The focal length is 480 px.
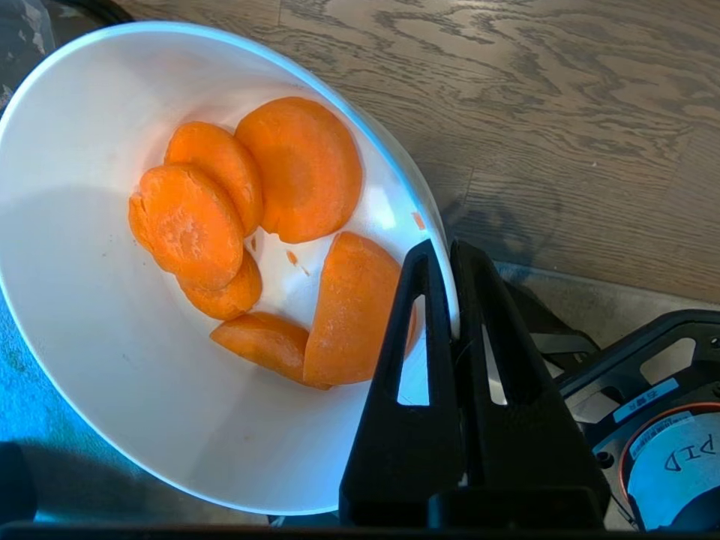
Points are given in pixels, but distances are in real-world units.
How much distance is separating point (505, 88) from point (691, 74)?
0.266 metres

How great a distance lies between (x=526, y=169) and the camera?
0.718 m

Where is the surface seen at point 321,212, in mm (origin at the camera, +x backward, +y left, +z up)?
(-146, 11, 17)

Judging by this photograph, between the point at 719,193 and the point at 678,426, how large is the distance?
25.35 inches

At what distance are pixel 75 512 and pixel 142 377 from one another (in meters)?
1.228

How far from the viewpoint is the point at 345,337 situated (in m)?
0.154

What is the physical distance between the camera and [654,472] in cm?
23.1

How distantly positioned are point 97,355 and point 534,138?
677 millimetres

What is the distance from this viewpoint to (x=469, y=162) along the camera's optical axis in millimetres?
721

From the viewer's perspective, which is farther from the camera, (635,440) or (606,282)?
(606,282)

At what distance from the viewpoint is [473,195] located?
29.46 inches

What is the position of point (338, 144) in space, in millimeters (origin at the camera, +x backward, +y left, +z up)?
(-137, 6, 35)

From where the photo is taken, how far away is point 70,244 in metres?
0.146

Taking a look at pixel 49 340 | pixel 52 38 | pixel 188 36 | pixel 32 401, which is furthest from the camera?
pixel 32 401

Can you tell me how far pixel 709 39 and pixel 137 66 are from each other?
0.773 m

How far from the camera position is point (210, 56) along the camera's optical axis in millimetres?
116

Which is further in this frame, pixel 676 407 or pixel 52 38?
pixel 52 38

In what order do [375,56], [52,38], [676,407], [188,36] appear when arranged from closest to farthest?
1. [188,36]
2. [676,407]
3. [52,38]
4. [375,56]

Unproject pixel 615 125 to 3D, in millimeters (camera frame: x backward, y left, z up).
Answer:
(-673, -376, 213)

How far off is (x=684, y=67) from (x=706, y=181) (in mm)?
182

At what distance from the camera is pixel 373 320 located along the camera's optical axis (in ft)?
0.498

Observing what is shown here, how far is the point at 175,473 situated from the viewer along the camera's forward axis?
0.145 metres

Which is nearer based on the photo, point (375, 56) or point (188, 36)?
point (188, 36)
